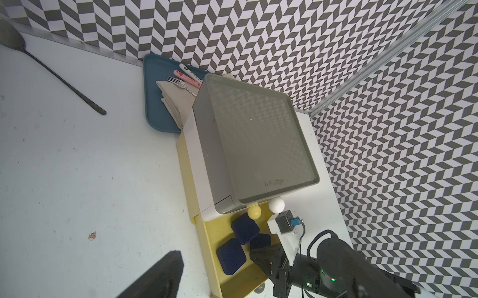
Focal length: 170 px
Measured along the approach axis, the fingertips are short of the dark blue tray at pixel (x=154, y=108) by 355mm.
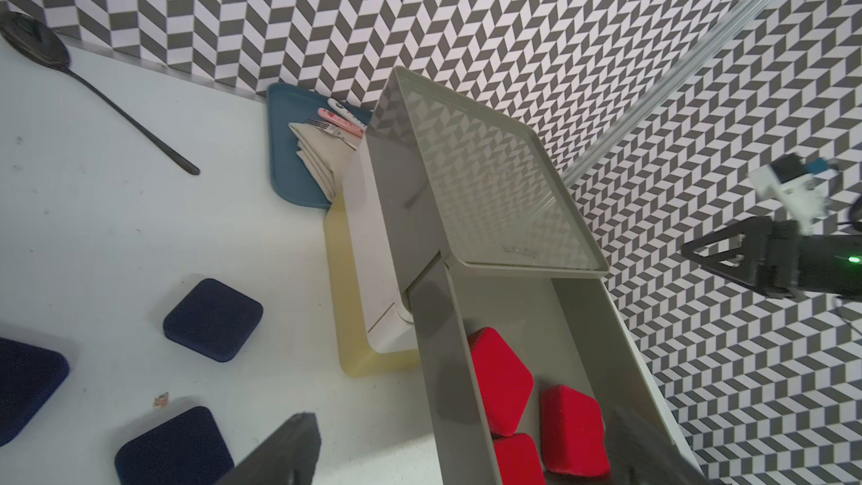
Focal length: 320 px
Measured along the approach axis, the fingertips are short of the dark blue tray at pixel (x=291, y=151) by 377mm.
